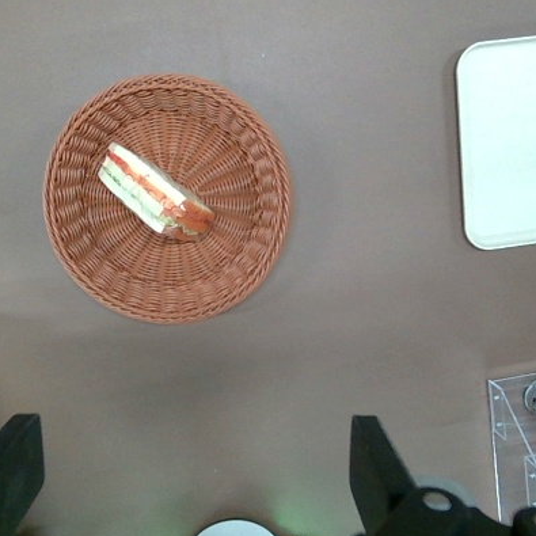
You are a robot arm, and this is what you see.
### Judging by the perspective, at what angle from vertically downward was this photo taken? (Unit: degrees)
12°

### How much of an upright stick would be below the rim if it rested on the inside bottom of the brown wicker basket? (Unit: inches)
1.7 inches

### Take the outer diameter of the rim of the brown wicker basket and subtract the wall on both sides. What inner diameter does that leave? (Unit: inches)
10.9 inches

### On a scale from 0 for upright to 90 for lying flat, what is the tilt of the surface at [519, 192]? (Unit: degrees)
90°

